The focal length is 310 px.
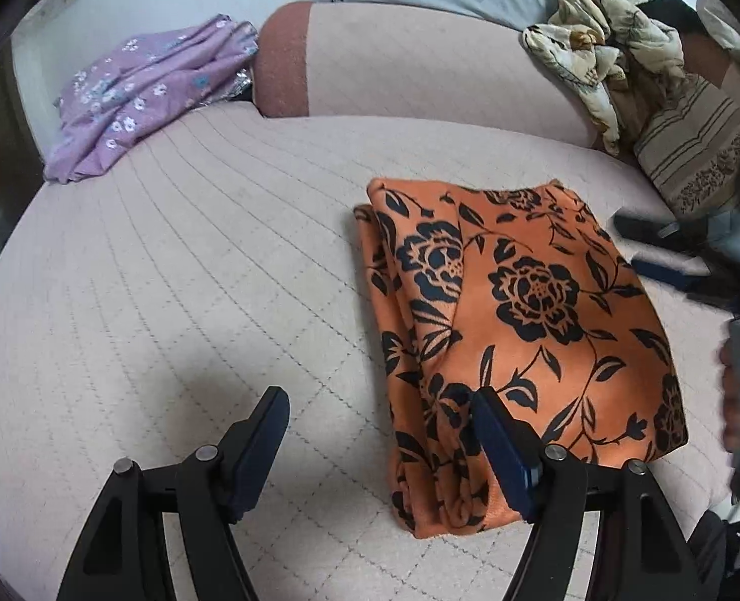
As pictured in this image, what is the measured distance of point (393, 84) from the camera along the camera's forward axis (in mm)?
465

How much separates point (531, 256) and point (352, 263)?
0.413 feet

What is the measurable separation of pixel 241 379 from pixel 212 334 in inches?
1.51

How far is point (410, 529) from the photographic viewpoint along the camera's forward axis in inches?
4.54

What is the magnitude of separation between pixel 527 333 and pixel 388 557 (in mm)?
135

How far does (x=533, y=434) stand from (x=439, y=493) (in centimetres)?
6.0

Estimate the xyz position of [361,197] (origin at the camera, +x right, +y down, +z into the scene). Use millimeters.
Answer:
(-8, -95, 273)

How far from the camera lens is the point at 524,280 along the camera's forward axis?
0.173 meters

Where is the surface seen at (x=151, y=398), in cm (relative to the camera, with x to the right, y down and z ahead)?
(-13.2, 5.7, 14.3)

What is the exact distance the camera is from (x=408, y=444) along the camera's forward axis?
13.2 cm

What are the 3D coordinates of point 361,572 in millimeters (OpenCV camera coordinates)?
(-5, 128, 103)

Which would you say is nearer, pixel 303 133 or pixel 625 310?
pixel 625 310

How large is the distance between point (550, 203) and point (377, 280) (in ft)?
0.623

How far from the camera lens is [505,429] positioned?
0.265 ft

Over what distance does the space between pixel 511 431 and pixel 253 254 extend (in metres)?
0.204

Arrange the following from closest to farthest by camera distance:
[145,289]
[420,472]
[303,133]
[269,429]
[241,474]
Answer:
[241,474] < [269,429] < [420,472] < [145,289] < [303,133]

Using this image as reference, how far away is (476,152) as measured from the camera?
37.5cm

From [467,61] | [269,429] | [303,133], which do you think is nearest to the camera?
[269,429]

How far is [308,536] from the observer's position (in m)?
0.112

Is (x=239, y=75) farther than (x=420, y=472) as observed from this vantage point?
Yes

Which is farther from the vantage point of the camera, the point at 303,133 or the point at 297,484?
the point at 303,133

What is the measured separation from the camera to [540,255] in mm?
189

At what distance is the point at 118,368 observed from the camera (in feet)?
0.497
